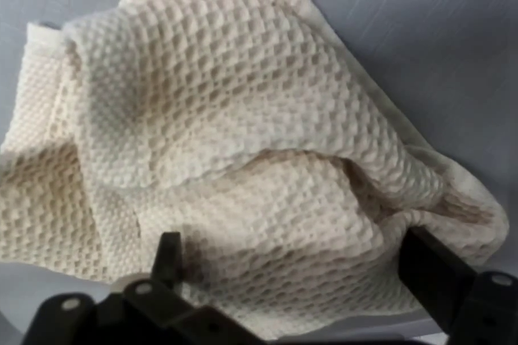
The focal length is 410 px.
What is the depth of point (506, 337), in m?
0.09
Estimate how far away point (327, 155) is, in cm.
13.9
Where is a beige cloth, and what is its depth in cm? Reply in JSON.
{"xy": [255, 142], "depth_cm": 13.5}
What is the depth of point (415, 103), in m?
0.16
